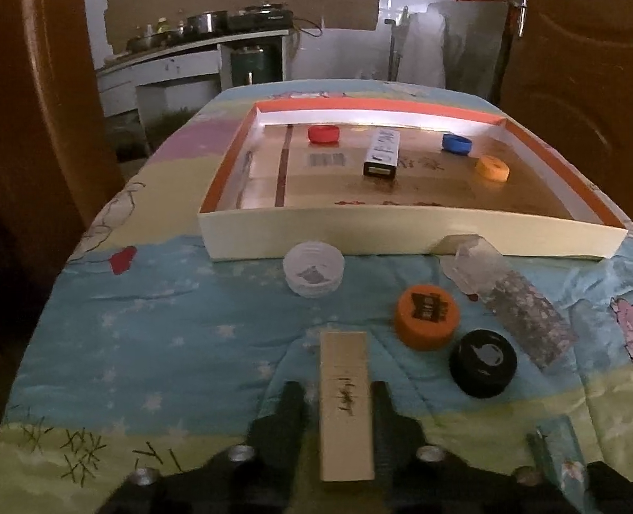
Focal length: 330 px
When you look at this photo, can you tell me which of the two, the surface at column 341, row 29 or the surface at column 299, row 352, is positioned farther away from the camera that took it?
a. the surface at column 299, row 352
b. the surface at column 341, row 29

b. the surface at column 341, row 29

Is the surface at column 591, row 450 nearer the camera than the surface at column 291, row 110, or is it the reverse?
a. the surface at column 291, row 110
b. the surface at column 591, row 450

b. the surface at column 591, row 450

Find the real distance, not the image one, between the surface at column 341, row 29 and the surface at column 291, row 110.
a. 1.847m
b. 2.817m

a. 1.847m

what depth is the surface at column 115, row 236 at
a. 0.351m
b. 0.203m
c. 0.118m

b. 0.203m

